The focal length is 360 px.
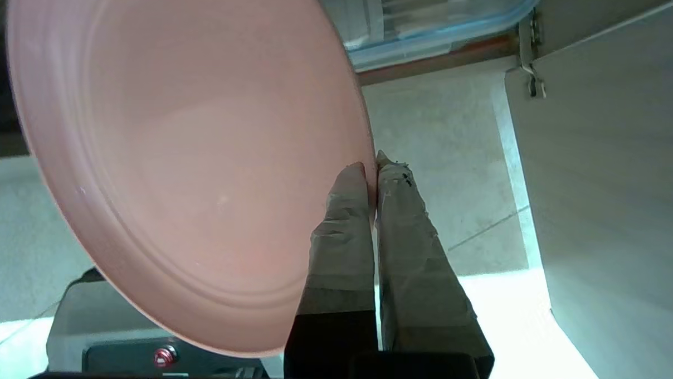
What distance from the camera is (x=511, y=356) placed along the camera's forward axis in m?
0.661

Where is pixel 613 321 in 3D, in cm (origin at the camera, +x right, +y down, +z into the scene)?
(29.3, 13.9, 37.0)

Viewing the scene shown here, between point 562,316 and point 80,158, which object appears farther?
point 562,316

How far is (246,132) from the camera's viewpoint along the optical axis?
0.575ft

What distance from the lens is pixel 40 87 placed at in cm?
18.7

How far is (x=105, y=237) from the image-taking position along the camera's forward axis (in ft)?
0.709

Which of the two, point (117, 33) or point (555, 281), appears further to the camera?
point (555, 281)

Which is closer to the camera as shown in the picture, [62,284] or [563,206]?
[563,206]

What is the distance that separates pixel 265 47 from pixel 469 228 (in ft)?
1.856

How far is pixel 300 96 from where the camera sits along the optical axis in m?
0.152

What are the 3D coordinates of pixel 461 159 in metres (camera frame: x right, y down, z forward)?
(0.216, -0.052, 0.618)

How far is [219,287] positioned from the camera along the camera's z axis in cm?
21.2

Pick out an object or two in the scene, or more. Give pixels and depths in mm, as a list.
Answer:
- dish [190, 155]: 195 mm
- open door [620, 201]: 298 mm

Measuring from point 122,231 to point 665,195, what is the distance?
0.356m

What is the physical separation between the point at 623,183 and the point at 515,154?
0.323 m

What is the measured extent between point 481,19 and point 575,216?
250mm

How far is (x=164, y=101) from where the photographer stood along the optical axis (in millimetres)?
188

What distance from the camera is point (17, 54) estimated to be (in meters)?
0.175
